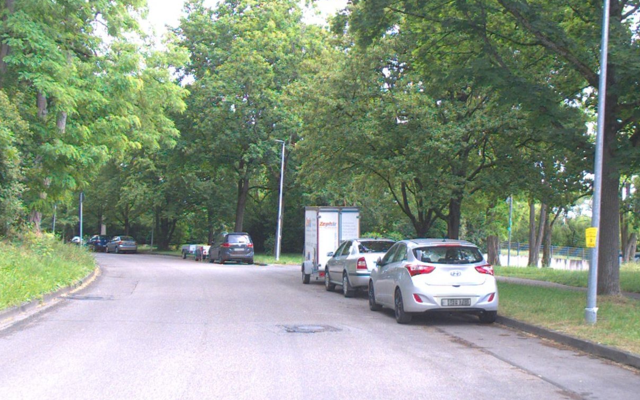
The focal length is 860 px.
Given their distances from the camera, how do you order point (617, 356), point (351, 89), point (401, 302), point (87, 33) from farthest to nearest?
point (87, 33), point (351, 89), point (401, 302), point (617, 356)

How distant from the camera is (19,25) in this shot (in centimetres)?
2466

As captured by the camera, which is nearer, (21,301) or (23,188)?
(21,301)

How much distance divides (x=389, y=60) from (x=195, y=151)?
24.8m

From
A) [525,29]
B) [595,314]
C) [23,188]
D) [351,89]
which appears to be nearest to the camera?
[595,314]

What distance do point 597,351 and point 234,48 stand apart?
37522mm

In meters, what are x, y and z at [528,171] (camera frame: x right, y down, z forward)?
(7.25, -0.94, 29.61)

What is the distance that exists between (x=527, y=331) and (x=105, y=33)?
1963 cm

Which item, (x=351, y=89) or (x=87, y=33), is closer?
(x=351, y=89)

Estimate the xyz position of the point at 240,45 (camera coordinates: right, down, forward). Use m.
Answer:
(-4.16, -7.70, 45.41)

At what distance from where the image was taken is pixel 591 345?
11.5 metres

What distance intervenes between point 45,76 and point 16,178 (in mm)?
3481

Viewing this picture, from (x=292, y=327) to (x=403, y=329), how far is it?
1.87m

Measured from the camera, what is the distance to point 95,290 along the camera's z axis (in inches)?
900

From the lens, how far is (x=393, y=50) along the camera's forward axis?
79.4 feet

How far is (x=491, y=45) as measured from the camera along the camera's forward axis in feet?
74.2

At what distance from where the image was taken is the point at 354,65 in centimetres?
2446

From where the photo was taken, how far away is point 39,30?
2541 cm

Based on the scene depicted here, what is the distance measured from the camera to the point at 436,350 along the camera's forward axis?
11.8 meters

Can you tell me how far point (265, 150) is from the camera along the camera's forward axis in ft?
150

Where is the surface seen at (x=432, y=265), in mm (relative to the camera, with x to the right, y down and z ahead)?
(1968, 1091, 14884)

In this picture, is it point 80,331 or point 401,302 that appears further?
point 401,302

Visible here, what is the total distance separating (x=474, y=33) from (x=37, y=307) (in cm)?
1066
